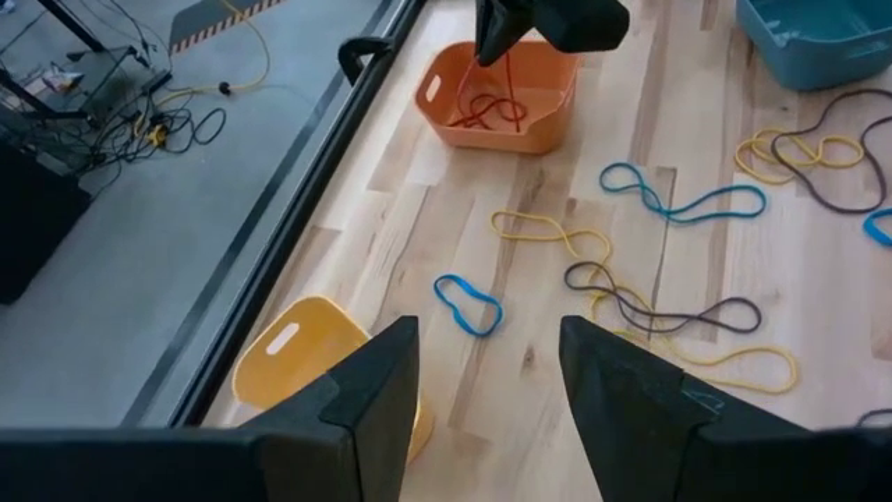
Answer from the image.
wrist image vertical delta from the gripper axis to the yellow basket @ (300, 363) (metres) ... down by 0.173
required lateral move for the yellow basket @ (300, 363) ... left
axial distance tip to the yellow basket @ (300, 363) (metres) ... 0.248
